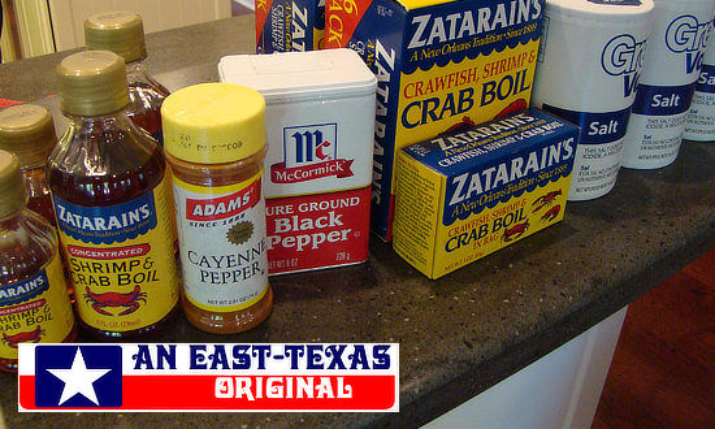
Prompt: Please determine how far apart the white plastic lid on tin at <300, 74> and the glass bottle of crab boil at <111, 204> are. Reply in plain English.
Response: My estimate is 12.8 cm.

Prompt: Estimate how far the plastic spice jar at <219, 203> lies from the zatarain's crab boil box at <481, 189> in the physical scene. Reply in plain English.
Response: Somewhere around 16.3 cm.

Prompt: how far between the point at <503, 290> and the point at <505, 312>
Reply in plain English.
Response: Estimated: 2.1 cm.

Prompt: camera to the glass bottle of crab boil at <111, 204> distance pls
Reply in plain English.
Response: The glass bottle of crab boil at <111, 204> sits about 52.9 cm away.

Prompt: Check: the plastic spice jar at <219, 203> nearer than 100 cm to camera?
Response: yes

Prompt: What is the depth value of the white plastic lid on tin at <300, 74>? Reply in plain English.
Response: Depth: 58.5 cm.

Prompt: Tell me how far into the scene the zatarain's crab boil box at <481, 189> sits, measured from the camera. Reply in plain English.
Response: Its depth is about 61.9 cm.

